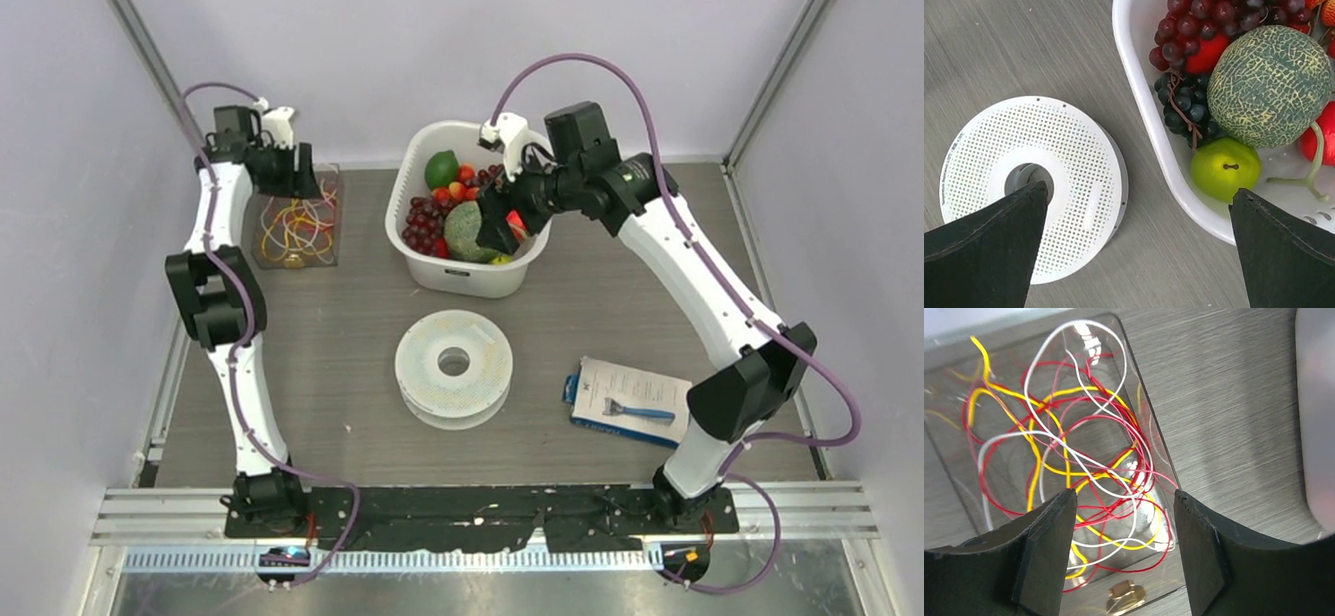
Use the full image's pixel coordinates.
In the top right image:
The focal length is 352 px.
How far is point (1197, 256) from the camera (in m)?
0.419
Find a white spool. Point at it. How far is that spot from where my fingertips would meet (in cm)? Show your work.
Where the fingertips would meet: pixel (1137, 193), depth ≈ 14.9 cm
White spool: pixel (1071, 151), depth ≈ 36.9 cm
Ahead = object depth - fingertip depth = 36.9 - 14.9 = 22.0 cm
Right of the fingertips ≈ -7.3 cm
Down from the fingertips ≈ -1.7 cm
Distance = √(ahead² + right² + down²) = √(22.0² + (-7.3)² + (-1.7)²) = 23.2 cm
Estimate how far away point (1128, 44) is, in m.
0.294
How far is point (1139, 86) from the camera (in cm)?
29.3
